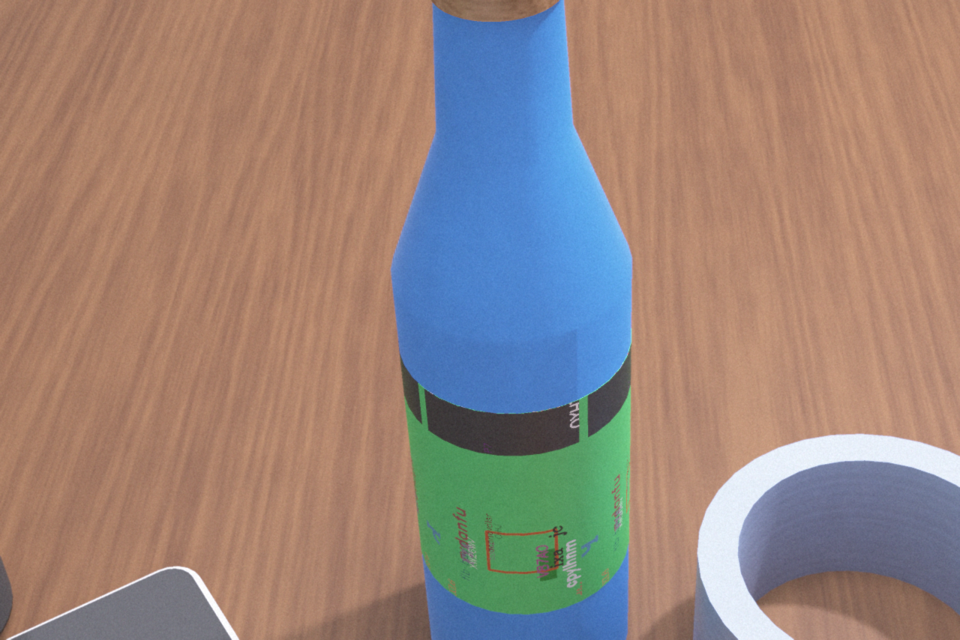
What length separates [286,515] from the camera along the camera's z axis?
523 mm

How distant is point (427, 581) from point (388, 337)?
15.2 cm

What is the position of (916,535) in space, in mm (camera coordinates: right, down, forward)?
(130, 64, 474)

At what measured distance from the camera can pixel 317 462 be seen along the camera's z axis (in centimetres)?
54.2

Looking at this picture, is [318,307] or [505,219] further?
[318,307]

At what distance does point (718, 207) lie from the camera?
2.109ft

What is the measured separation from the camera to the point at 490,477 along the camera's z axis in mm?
403

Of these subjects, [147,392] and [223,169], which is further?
[223,169]

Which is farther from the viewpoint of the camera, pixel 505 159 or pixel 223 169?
pixel 223 169

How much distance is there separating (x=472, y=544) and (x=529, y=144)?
0.120 metres

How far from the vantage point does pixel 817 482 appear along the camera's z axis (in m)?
0.467

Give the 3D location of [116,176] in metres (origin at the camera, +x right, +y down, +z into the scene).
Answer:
(-0.156, -0.062, 0.683)

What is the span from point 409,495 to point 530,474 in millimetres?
133

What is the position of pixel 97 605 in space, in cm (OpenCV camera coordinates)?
(-11.7, 8.8, 48.7)

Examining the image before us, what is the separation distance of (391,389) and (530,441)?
0.181 metres

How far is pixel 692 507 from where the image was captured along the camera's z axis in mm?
517

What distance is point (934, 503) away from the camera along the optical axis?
462 millimetres

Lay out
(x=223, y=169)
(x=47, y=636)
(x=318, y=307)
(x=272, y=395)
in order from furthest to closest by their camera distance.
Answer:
(x=223, y=169) > (x=318, y=307) > (x=272, y=395) > (x=47, y=636)

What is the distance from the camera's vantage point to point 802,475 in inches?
18.18

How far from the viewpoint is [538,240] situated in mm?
365

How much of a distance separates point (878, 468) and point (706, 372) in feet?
0.369

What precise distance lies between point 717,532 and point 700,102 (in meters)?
0.306

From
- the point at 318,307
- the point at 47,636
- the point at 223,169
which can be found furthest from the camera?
the point at 223,169
